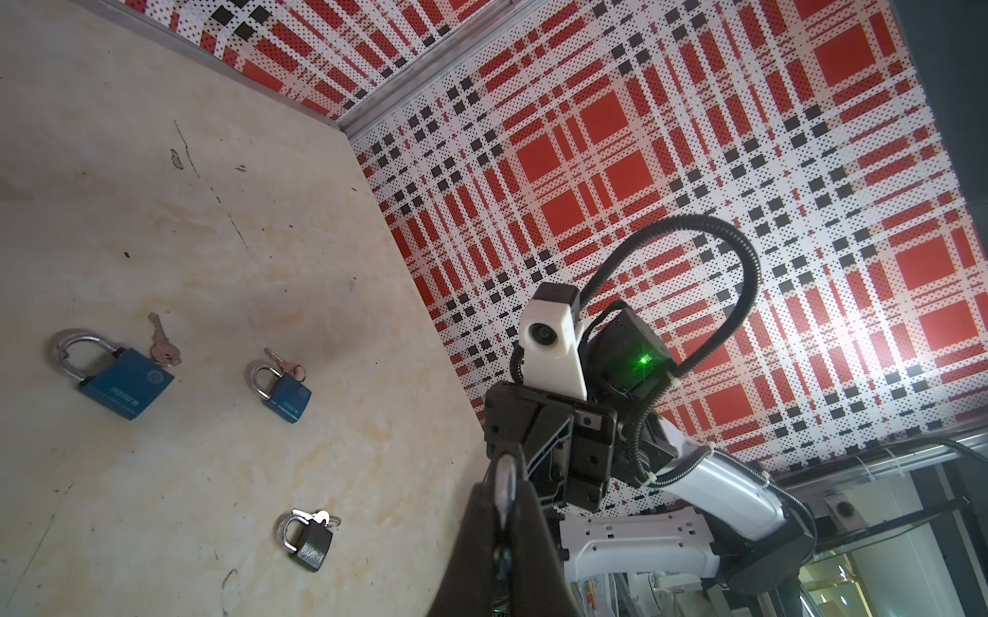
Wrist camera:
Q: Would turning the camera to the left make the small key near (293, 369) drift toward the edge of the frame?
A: no
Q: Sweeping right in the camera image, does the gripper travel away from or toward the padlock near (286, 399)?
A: away from
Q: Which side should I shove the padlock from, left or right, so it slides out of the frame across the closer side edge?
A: right
